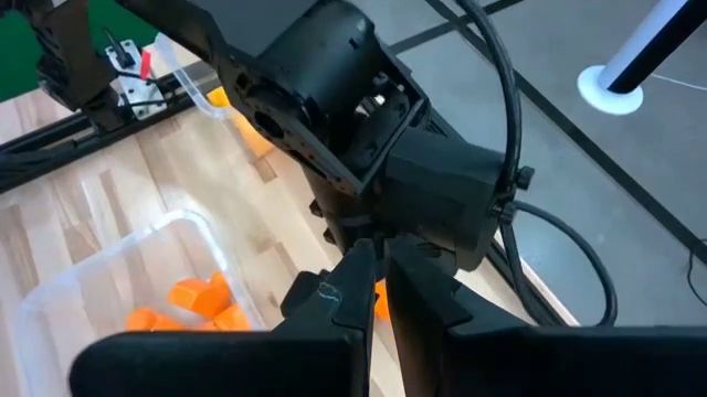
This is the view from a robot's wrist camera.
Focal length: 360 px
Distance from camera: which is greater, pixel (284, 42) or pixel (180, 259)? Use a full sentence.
Between pixel (284, 42) and pixel (180, 259), the object deeper in the scene is pixel (180, 259).
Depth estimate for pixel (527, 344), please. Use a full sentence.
Looking through the camera, pixel (527, 344) is about 38 millimetres away.
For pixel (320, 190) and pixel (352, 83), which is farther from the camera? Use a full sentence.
Depth comparison of pixel (320, 190) and pixel (352, 83): the farther is pixel (320, 190).
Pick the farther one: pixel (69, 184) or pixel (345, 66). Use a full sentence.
Of pixel (69, 184) and pixel (345, 66), the one sitting further away is pixel (69, 184).
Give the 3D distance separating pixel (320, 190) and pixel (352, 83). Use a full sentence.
Pixel (352, 83) lies at a distance from pixel (320, 190) of about 77 millimetres.
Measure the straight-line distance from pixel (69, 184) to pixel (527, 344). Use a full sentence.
The estimated distance from pixel (527, 344) to pixel (69, 184) is 688 millimetres.
